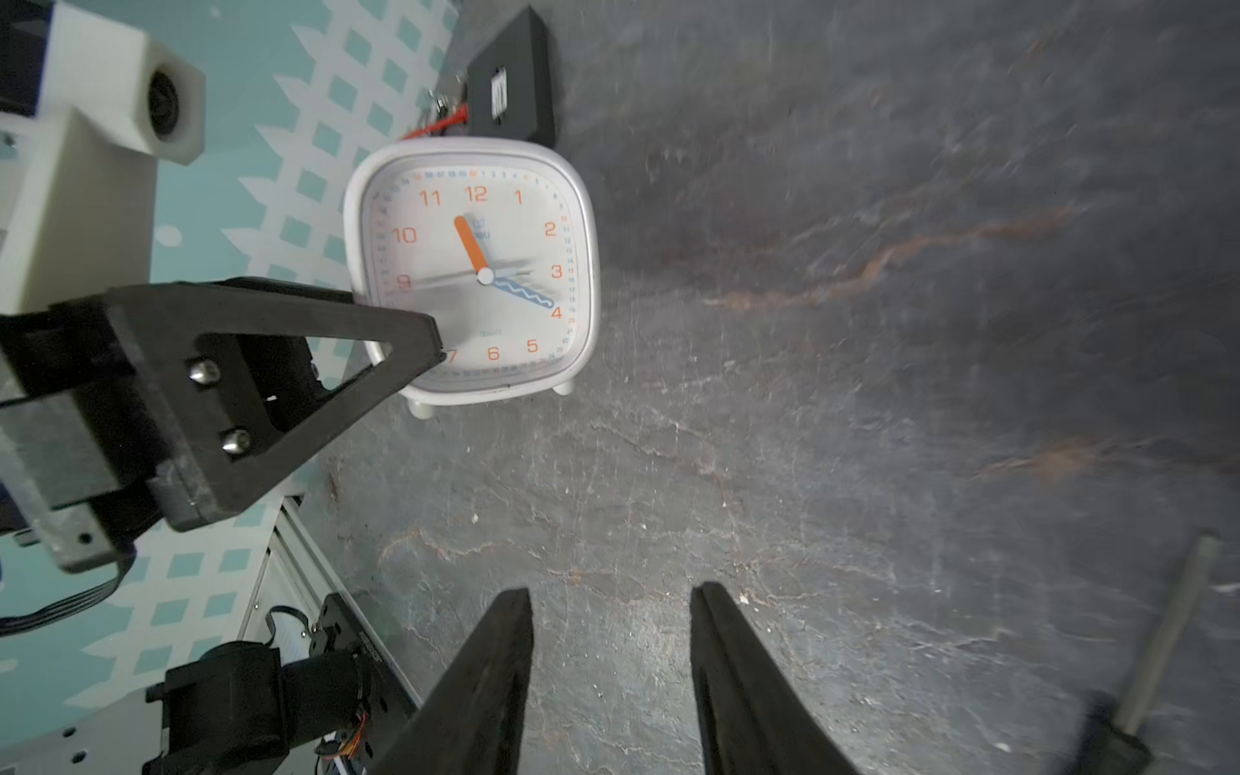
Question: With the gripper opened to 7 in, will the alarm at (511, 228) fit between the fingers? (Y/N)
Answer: Y

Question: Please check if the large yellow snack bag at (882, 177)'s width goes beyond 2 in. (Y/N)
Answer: This photo doesn't show any large yellow snack bag.

